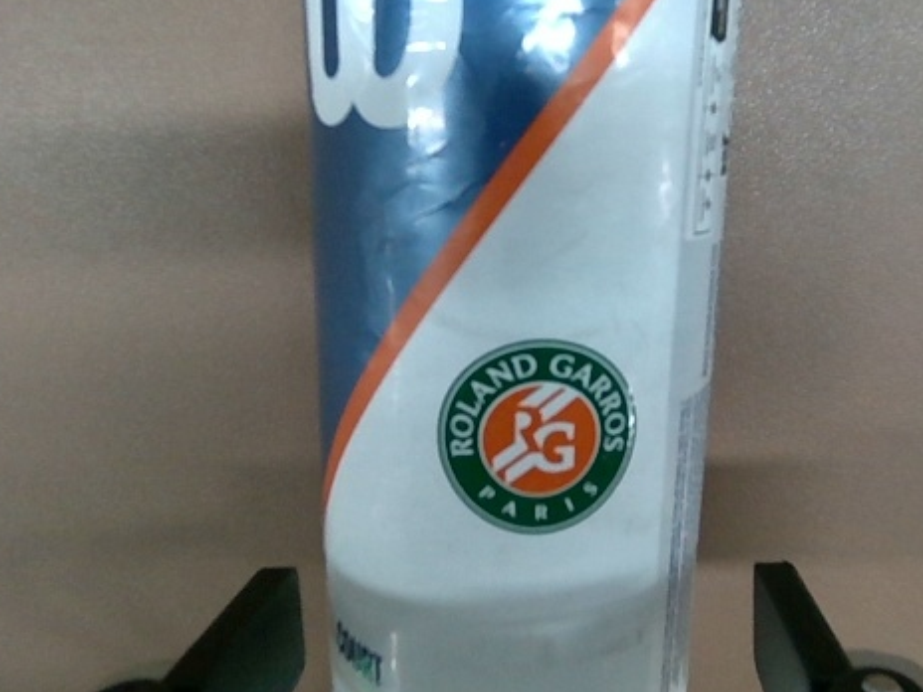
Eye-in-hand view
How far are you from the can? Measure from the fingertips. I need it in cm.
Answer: 7.9 cm
